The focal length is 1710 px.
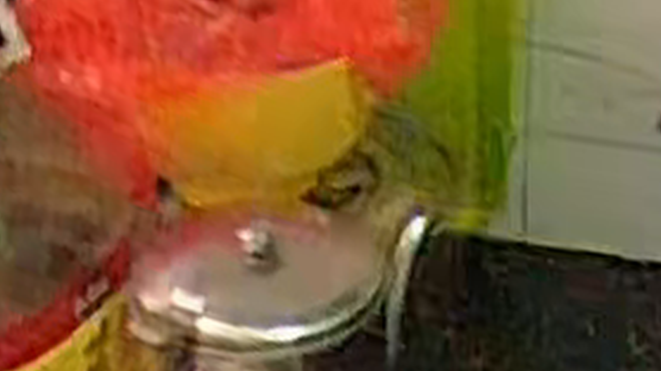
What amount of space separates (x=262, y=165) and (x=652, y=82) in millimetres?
255

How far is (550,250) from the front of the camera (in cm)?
100.1

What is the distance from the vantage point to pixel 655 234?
0.986 metres

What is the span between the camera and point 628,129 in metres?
0.949

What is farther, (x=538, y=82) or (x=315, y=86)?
(x=538, y=82)

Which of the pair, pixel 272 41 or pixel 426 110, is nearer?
pixel 272 41

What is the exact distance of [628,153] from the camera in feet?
3.141

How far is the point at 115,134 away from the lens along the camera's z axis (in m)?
0.727

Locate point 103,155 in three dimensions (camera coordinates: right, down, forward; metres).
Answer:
(-0.096, -0.013, 0.736)

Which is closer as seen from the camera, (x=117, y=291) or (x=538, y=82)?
(x=117, y=291)

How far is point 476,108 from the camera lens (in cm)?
92.8

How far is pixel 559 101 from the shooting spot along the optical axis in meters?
0.947

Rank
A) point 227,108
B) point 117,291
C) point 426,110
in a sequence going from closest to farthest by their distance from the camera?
1. point 117,291
2. point 227,108
3. point 426,110

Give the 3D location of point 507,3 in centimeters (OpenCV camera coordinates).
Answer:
(10.0, -10.3, 95.9)

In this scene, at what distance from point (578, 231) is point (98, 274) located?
1.289ft

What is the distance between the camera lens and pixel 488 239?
987 mm

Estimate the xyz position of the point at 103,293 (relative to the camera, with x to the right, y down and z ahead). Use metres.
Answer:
(-0.090, 0.043, 0.687)

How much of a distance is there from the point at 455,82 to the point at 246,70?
7.63 inches

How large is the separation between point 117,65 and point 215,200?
9.2 cm

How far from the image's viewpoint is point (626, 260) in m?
0.991

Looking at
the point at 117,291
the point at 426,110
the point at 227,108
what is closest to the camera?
the point at 117,291

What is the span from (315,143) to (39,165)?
0.422 feet

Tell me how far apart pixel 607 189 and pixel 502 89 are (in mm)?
91
